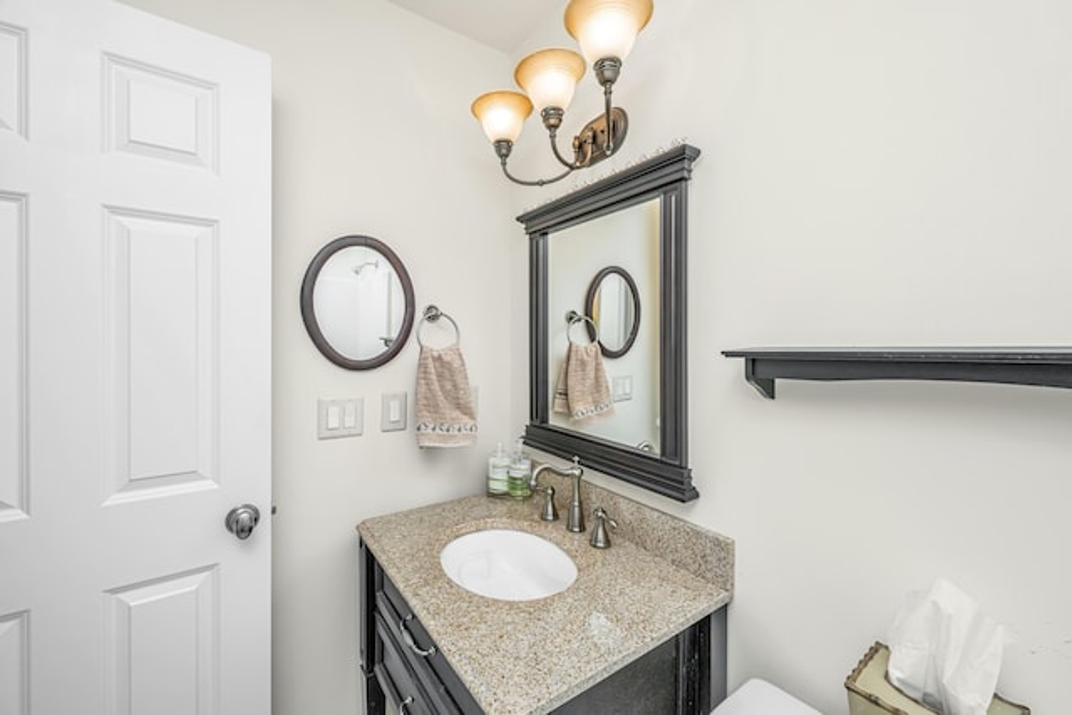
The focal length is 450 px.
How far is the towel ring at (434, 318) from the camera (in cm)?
153.6
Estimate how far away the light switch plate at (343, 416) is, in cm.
138.0
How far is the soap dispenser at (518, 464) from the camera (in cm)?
159.1
